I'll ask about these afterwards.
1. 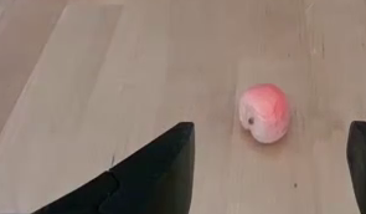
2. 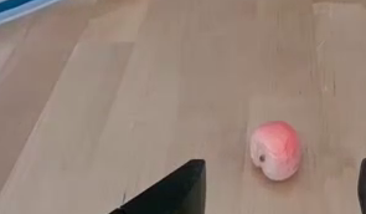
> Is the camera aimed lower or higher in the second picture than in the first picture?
higher
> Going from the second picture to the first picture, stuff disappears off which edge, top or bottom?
top
